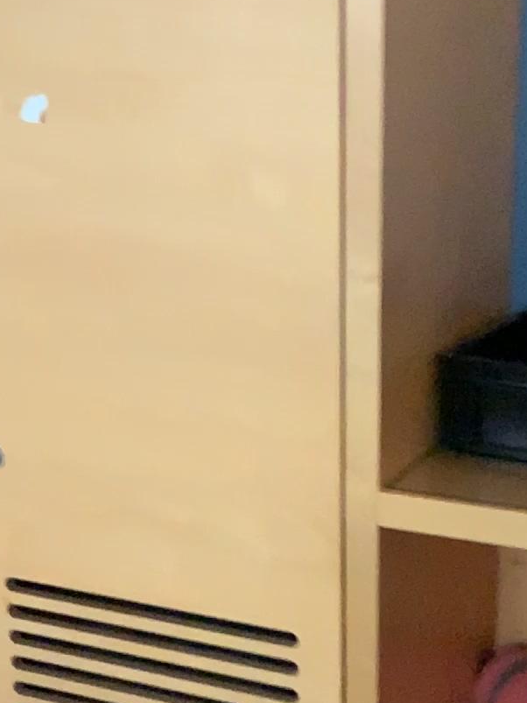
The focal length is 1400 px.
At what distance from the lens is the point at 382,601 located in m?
1.55

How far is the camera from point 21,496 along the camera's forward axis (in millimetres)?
1725

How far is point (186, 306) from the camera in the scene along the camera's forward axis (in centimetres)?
155

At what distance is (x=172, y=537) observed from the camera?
1.63 metres

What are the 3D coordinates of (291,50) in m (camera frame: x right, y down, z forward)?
(0.03, -0.30, 1.42)

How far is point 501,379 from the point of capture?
5.27 feet

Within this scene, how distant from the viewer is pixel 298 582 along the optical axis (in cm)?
157

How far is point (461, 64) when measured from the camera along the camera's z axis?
5.33 feet

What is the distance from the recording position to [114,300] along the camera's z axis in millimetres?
1594

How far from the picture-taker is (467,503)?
4.89 ft
